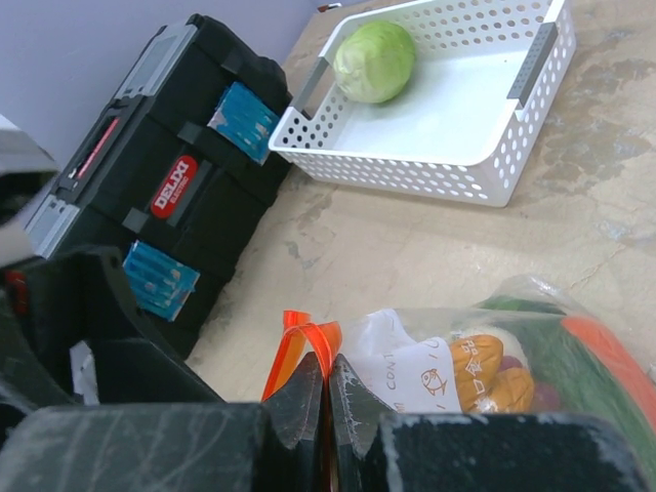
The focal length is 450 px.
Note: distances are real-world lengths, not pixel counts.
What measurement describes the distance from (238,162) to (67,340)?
0.357 metres

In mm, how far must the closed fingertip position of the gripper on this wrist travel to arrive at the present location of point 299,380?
38

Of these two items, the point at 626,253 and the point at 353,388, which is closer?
the point at 353,388

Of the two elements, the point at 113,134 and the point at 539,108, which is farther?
the point at 113,134

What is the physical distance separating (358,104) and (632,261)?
0.394 m

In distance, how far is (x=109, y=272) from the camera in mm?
239

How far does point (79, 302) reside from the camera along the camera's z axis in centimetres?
23.5

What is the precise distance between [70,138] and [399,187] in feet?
1.605

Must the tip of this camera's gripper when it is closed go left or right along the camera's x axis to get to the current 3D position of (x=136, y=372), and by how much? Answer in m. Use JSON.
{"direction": "left", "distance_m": 0.104}

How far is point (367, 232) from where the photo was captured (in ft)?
1.627

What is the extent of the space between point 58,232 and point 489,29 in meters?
0.511

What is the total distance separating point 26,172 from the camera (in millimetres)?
178

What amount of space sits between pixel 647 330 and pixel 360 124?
401 millimetres

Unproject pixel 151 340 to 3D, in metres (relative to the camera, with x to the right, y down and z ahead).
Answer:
(-0.095, 0.051, 0.240)

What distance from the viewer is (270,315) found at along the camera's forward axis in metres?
0.530

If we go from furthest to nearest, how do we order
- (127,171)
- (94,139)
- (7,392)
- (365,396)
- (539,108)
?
(94,139)
(127,171)
(539,108)
(7,392)
(365,396)

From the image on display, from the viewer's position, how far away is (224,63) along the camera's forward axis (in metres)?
0.530

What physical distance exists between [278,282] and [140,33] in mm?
447

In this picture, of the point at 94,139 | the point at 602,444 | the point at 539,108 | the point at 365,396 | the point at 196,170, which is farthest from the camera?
the point at 94,139

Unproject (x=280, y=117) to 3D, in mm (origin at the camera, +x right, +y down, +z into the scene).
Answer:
(-61, -165, 573)

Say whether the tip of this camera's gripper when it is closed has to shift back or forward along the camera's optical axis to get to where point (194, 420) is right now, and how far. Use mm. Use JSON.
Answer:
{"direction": "back", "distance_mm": 112}

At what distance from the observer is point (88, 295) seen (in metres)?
0.238

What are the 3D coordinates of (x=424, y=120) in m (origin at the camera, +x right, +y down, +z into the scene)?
(0.113, -0.146, 0.519)

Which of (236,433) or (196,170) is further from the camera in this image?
(196,170)

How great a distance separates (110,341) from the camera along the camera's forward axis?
0.789ft

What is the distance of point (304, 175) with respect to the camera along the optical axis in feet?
2.015

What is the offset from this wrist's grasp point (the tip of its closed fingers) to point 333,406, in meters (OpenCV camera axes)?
(0.002, -0.004, -0.052)
